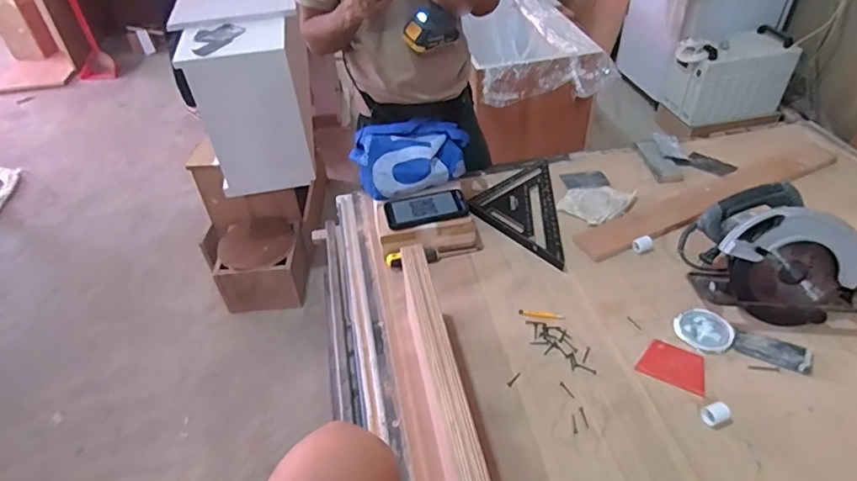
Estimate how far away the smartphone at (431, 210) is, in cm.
112.9
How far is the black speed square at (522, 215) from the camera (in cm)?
123.6
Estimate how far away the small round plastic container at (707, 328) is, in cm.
94.8
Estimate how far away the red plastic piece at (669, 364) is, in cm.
90.3
